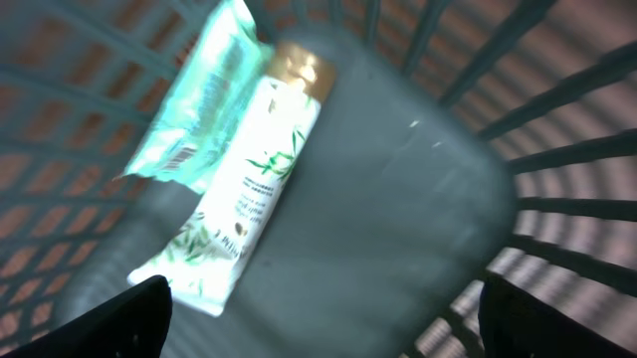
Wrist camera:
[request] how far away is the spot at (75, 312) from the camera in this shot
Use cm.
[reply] 27.7 centimetres
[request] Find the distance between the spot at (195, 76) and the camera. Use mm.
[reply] 199 millimetres
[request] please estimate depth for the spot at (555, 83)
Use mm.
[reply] 134 millimetres
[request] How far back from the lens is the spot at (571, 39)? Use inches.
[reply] 4.5 inches
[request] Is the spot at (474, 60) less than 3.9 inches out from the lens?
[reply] no
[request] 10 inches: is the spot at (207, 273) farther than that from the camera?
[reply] no
